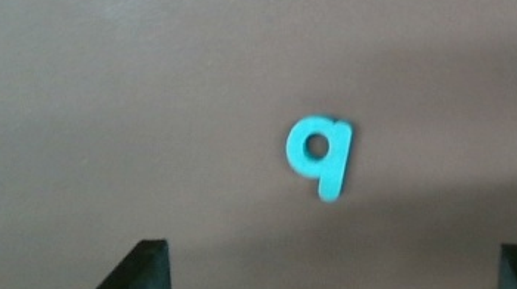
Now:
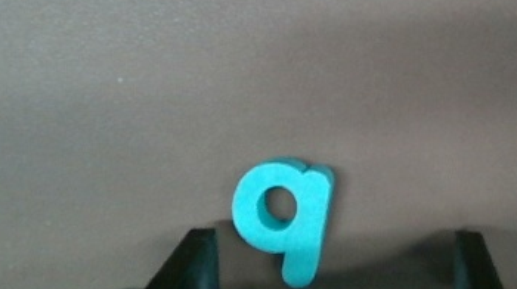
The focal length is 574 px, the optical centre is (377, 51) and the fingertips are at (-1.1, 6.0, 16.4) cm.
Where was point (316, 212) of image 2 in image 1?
[341, 151]
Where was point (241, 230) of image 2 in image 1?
[290, 162]
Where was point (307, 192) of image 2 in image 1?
[336, 137]
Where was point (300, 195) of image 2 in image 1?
[331, 139]
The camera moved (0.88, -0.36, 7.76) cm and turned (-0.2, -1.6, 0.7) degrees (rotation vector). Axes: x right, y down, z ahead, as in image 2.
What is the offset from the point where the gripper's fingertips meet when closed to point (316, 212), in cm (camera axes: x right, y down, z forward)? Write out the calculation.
Match in image 1: (341, 151)
Lens distortion: small
With the camera's turn undone = (341, 151) rotated by (0.2, 1.6, -0.7) degrees = (358, 149)
Disparity in y = 149 - 212 = -63 px
Pixels from centre = 149 - 51 = 98 px
Depth = (focal length * move down - pixels from centre * move ahead) / disparity = (574 * (-0.36) - 98 * 7.76) / (-63) = (-206.64 - 760.48) / (-63) = -967.12 / (-63) = 15.4 cm
Right of the camera = (x - centre x) * depth / focal length = (316 - 377) * 15.4 / 574 = -1.6 cm
Down from the camera = (y - centre y) * depth / focal length = (212 - 51) * 15.4 / 574 = 4.3 cm
From the fingertips = (right, down, depth) - fingertips = (-1.6, 4.3, 15.4) - (-1.1, 6.0, 16.4) = (-0.5, -1.7, -1.0) cm
Would the fingertips close on that exact spot? maybe
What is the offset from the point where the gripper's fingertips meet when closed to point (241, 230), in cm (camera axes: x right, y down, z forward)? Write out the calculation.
Match in image 1: (290, 162)
Lens distortion: small
With the camera's turn undone = (290, 162) rotated by (0.2, 1.6, -0.7) degrees = (308, 160)
Disparity in y = 160 - 230 = -70 px
Pixels from centre = 160 - 51 = 109 px
Depth = (focal length * move down - pixels from centre * move ahead) / disparity = (574 * (-0.36) - 109 * 7.76) / (-70) = (-206.64 - 845.84) / (-70) = -1052.48 / (-70) = 15.0 cm
Right of the camera = (x - centre x) * depth / focal length = (241 - 377) * 15.0 / 574 = -3.6 cm
Down from the camera = (y - centre y) * depth / focal length = (230 - 51) * 15.0 / 574 = 4.7 cm
From the fingertips = (right, down, depth) - fingertips = (-3.6, 4.7, 15.0) - (-1.1, 6.0, 16.4) = (-2.5, -1.3, -1.4) cm
Would the fingertips close on that exact spot? maybe
